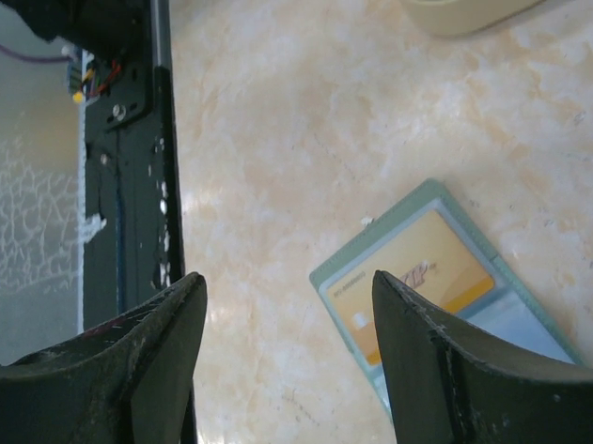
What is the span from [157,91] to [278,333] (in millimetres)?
262

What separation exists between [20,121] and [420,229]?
0.535 metres

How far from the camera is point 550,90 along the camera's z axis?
0.220 metres

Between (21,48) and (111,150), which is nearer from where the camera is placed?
(111,150)

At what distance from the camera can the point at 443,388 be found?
0.079 m

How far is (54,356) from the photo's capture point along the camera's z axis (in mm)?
74

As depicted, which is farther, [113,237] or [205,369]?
[113,237]

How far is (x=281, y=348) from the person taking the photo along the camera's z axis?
0.283 meters

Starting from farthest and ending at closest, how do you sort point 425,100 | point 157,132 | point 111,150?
point 111,150 → point 157,132 → point 425,100

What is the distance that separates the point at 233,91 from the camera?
34.5 centimetres

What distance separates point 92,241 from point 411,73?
0.331m

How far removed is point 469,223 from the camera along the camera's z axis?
227 mm

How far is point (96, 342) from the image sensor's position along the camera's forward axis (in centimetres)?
8.3

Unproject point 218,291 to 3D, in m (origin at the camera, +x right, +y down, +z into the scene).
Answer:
(-0.061, 0.055, 0.320)

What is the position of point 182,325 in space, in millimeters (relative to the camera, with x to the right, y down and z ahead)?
(-32, 29, 115)

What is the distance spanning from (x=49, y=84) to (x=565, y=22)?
1.768ft

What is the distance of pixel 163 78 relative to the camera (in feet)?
1.306

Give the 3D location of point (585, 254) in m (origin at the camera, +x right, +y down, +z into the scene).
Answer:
(0.145, 0.017, 0.201)

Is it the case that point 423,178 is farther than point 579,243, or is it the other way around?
point 423,178

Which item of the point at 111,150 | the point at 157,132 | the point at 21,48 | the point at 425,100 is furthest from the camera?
the point at 21,48

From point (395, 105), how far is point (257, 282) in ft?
0.515

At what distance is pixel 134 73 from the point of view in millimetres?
408

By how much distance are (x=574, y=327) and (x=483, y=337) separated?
15.0cm
